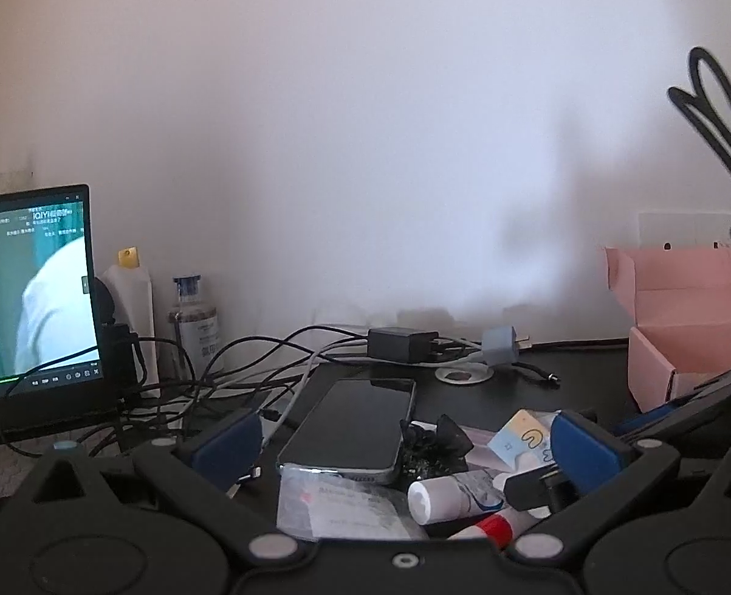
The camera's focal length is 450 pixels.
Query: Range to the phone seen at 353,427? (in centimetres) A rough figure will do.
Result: 32 cm.
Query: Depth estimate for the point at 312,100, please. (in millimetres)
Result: 527 mm.
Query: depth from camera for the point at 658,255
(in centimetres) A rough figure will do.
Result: 44 cm.
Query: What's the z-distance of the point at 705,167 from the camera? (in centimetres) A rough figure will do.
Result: 46 cm.
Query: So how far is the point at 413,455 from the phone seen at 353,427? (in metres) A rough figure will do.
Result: 0.07 m.
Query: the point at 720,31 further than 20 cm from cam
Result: Yes.
